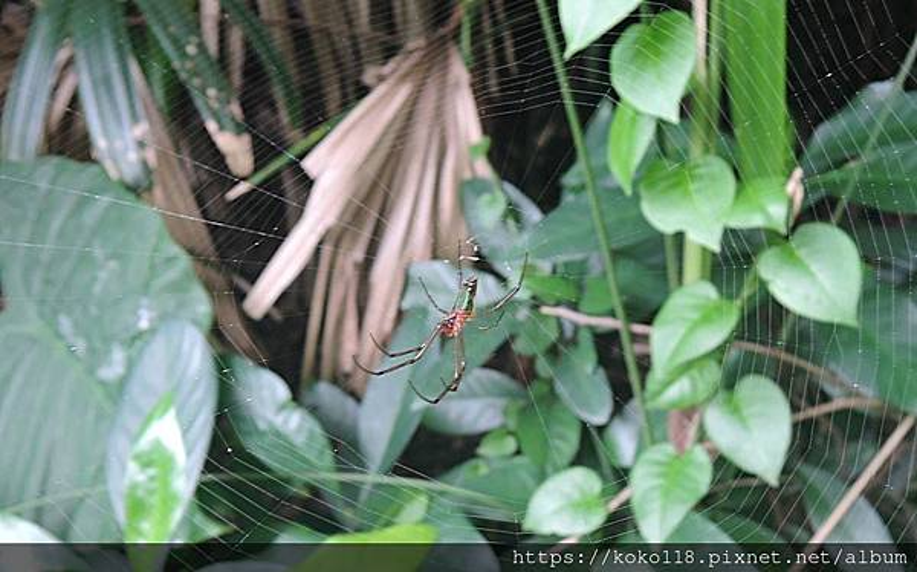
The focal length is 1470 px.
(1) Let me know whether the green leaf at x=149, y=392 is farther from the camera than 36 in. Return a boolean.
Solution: True
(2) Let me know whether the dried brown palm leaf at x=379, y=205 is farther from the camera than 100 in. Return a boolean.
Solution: False
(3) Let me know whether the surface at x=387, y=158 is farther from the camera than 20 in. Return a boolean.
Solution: True
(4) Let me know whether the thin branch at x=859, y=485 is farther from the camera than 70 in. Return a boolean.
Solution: False
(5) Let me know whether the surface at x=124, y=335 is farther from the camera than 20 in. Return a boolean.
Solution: True
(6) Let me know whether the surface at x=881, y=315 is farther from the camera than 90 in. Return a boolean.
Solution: False
